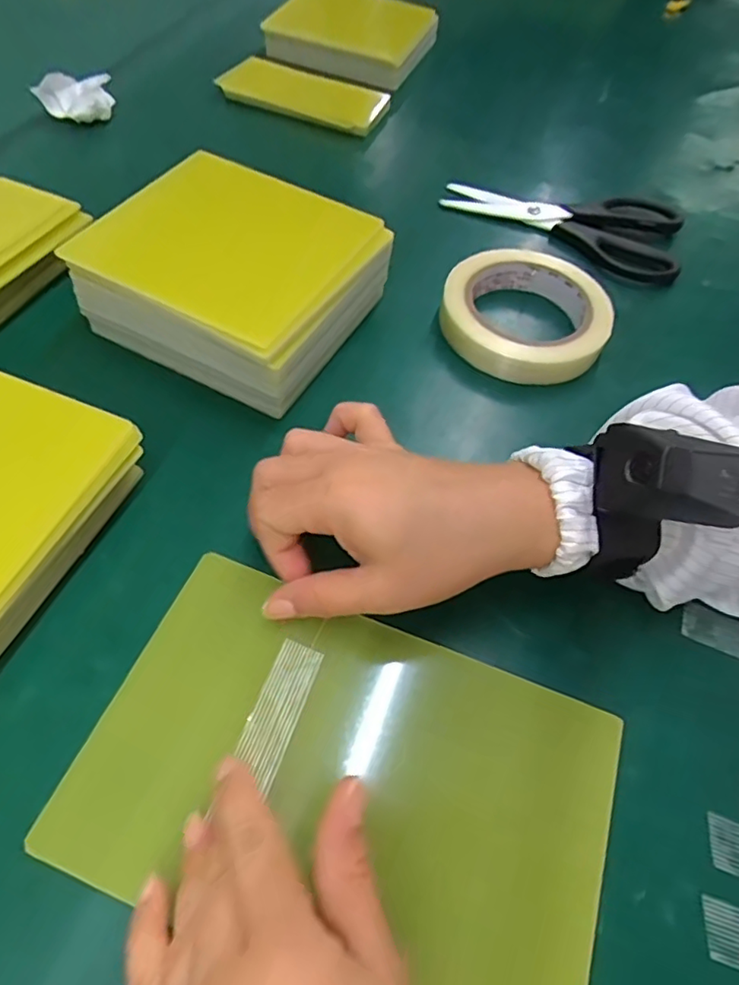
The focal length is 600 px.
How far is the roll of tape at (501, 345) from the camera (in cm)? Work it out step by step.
Edge pixels: (438, 316), (614, 316)
Physical span parallel to the image plane ≈ 11.7 cm
Apparent span = 614 − 438 = 176 px
Depth = focal length × physical span / apparent span = 600 × 11.7 / 176 = 39.9 cm
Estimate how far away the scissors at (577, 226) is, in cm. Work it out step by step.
Edge pixels: (438, 202), (674, 260)
Physical span parallel to the image plane ≈ 19.8 cm
Apparent span = √((674 − 438)² + (260 − 202)²) = 243 px
Depth = focal length × physical span / apparent span = 600 × 19.8 / 243 = 48.9 cm
